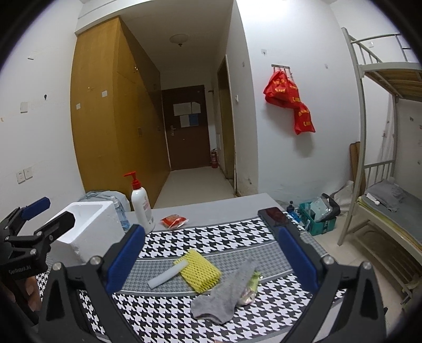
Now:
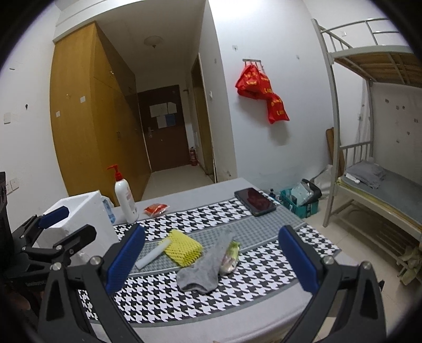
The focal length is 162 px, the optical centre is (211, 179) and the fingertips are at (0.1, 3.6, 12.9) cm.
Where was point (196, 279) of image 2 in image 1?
[212, 309]
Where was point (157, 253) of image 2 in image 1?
[172, 274]
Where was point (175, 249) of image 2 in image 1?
[192, 273]
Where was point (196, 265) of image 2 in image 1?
[212, 293]
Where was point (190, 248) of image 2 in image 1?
[208, 274]
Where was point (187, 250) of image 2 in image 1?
[204, 276]
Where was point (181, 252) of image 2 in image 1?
[198, 278]
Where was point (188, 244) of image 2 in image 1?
[206, 269]
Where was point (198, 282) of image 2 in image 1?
[214, 313]
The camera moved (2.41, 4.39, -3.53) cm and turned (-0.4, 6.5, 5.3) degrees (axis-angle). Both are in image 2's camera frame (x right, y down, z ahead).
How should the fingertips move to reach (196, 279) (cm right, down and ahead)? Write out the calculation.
Same point in image 1: (212, 309)
Lens distortion: too large to triangulate
Estimated depth ≈ 24.7 cm
Right of the camera ≈ -2.6 cm
Down from the camera ≈ 17.7 cm
Offset = (right, down, depth) - fingertips = (-2.6, 17.7, 24.7) - (0.1, 3.6, 12.9) = (-2.7, 14.1, 11.8) cm
Is that point where the fingertips would close? no
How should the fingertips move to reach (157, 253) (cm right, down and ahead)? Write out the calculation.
Same point in image 1: (172, 274)
Lens distortion: too large to triangulate
Estimated depth ≈ 32.8 cm
Right of the camera ≈ -12.3 cm
Down from the camera ≈ 17.0 cm
Offset = (right, down, depth) - fingertips = (-12.3, 17.0, 32.8) - (0.1, 3.6, 12.9) = (-12.4, 13.4, 19.9) cm
Is that point where the fingertips would close? no
